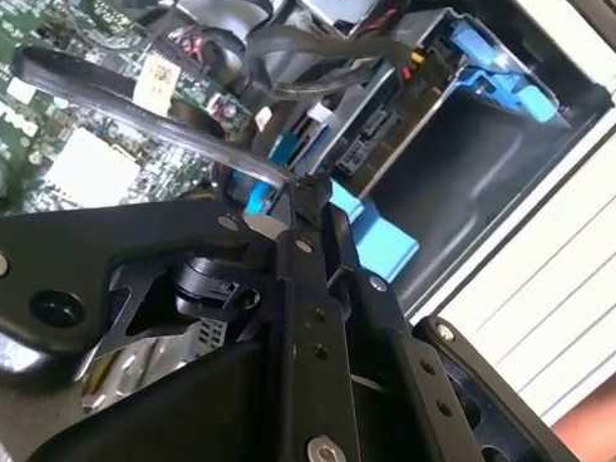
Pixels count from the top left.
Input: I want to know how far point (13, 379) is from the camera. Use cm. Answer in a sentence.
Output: Seen from the camera, point (13, 379) lies at a depth of 6.4 cm.
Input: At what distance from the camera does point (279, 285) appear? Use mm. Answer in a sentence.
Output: Point (279, 285) has a depth from the camera of 99 mm.
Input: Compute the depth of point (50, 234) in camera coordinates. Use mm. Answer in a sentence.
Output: The camera is separated from point (50, 234) by 79 mm.
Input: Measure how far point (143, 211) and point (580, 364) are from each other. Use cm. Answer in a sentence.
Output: In the real scene, point (143, 211) and point (580, 364) are separated by 44.6 cm, point to point.
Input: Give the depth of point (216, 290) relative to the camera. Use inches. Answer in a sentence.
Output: Along the camera's viewing axis, point (216, 290) is 4.1 in out.
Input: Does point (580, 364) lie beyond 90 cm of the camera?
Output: No
